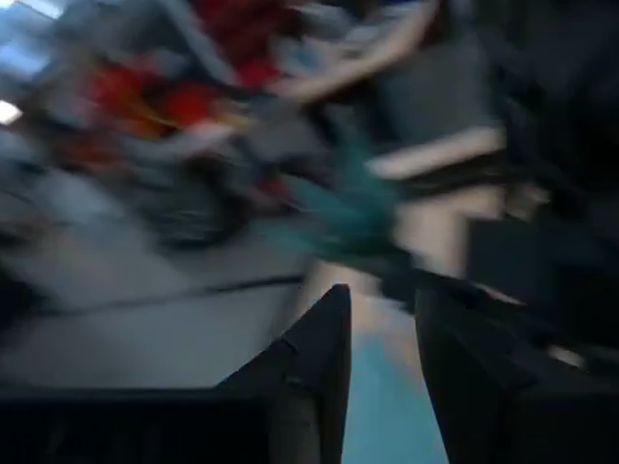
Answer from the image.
* **point (10, 56) depth estimate:** 3.28 m.
* **point (49, 275) depth estimate:** 4.51 m.
* **point (35, 81) depth estimate:** 3.37 m.
* **point (182, 290) depth estimate:** 2.89 m.
* **point (18, 259) depth estimate:** 4.06 m.
* **point (201, 164) depth estimate:** 3.40 m.
